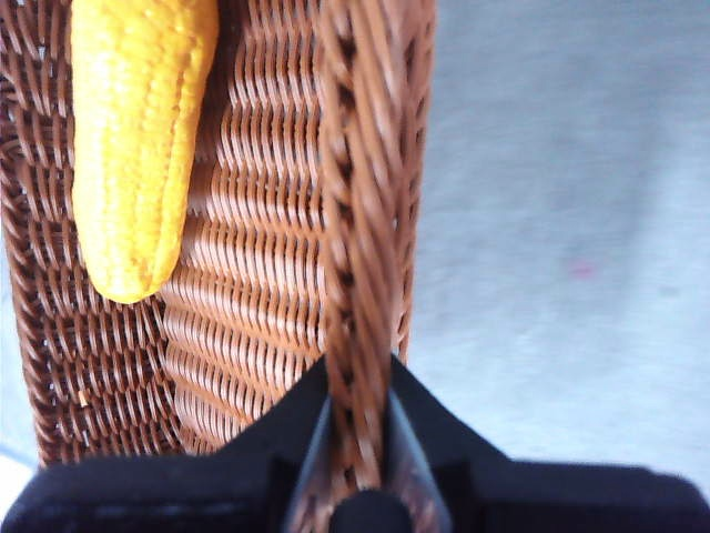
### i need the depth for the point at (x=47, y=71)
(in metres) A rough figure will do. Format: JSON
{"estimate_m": 0.21}

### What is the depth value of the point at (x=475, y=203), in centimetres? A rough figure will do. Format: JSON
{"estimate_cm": 25}

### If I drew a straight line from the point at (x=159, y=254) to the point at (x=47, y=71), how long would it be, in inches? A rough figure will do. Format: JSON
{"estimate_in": 4}

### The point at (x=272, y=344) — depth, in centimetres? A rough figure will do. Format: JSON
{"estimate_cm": 19}

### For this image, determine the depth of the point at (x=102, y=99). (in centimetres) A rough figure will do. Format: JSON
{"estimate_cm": 18}

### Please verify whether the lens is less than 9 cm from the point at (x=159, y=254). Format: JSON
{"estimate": false}

